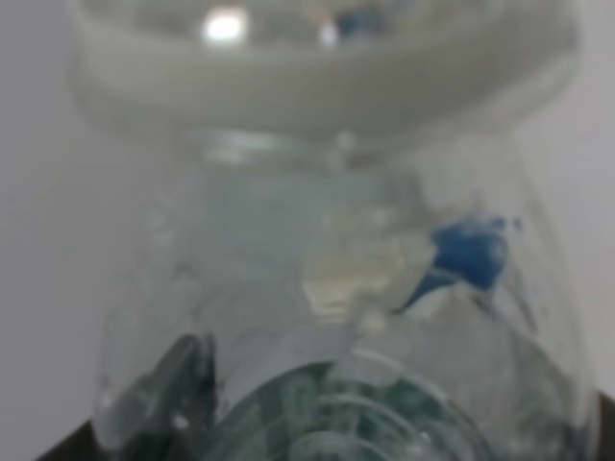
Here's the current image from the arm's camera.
From this vantage point, how far off is the spot at pixel (581, 250)? Use inches.
Around 9 inches.

Ranking the spot at pixel (216, 80) and the spot at pixel (561, 84) by distance from the camera, which comes out farther?
The spot at pixel (216, 80) is further away.

Need depth of the spot at pixel (290, 89) from the camera. Use inches.
Roughly 12 inches from the viewpoint.

